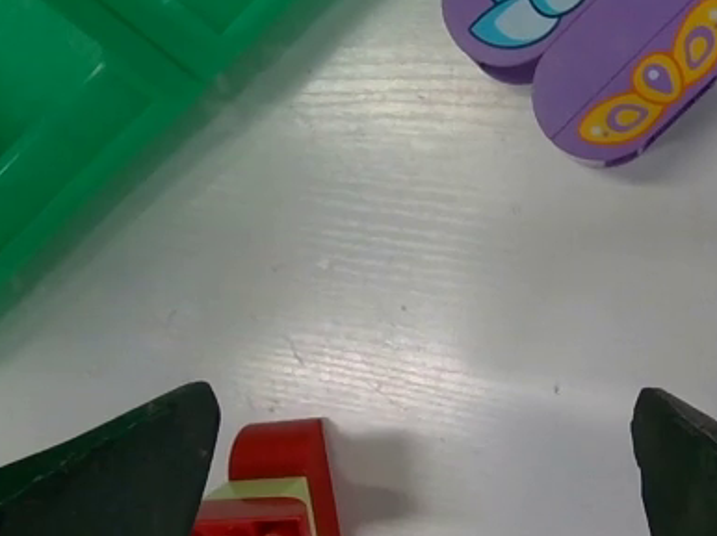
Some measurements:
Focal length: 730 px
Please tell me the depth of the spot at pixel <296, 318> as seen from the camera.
~274 mm

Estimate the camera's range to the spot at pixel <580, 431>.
~239 mm

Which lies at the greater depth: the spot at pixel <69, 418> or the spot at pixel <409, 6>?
The spot at pixel <69, 418>

